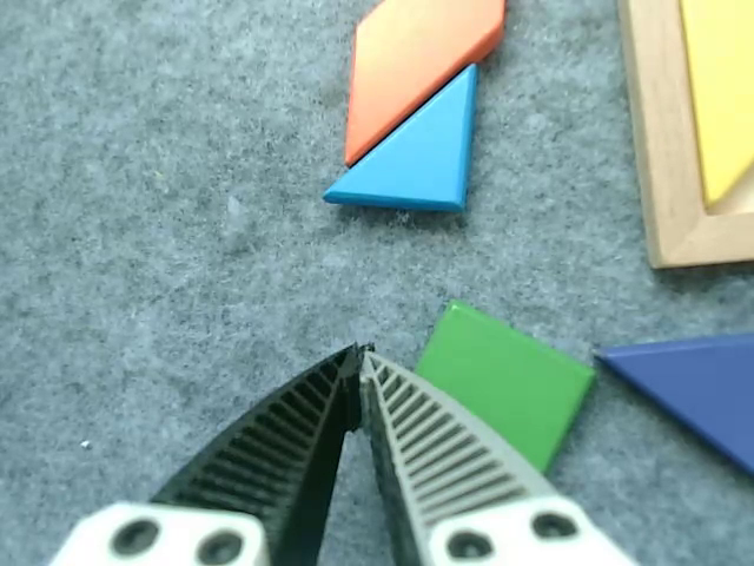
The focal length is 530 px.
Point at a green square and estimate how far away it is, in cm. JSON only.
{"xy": [524, 388], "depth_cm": 11.8}
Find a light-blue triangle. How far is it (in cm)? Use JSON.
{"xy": [417, 168], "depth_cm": 12.5}
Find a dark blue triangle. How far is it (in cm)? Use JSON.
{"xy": [700, 377], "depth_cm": 11.2}
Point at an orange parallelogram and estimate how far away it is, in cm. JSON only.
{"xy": [412, 44], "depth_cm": 12.7}
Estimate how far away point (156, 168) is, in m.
0.15
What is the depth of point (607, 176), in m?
0.12
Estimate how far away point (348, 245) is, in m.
0.14
